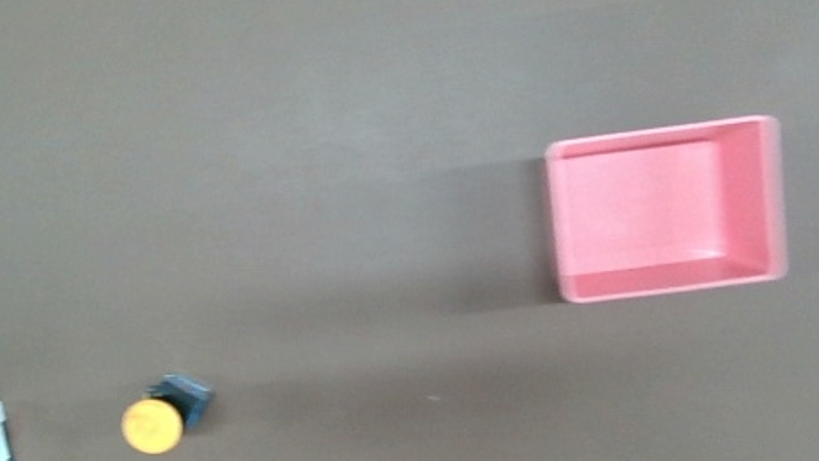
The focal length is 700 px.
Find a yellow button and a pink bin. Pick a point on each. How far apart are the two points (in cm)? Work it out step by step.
Yellow button: at (153, 424), depth: about 47.2 cm
Pink bin: at (667, 208), depth: about 52.3 cm
Gap across the image: about 40.2 cm
Depth gap = 52.3 - 47.2 = 5.1 cm
Distance = sqrt(gap across the image^2 + depth gap^2) = sqrt(40.2^2 + 5.1^2) = 40.5 cm
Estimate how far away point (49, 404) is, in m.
0.562
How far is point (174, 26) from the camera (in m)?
0.524
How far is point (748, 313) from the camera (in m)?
0.531
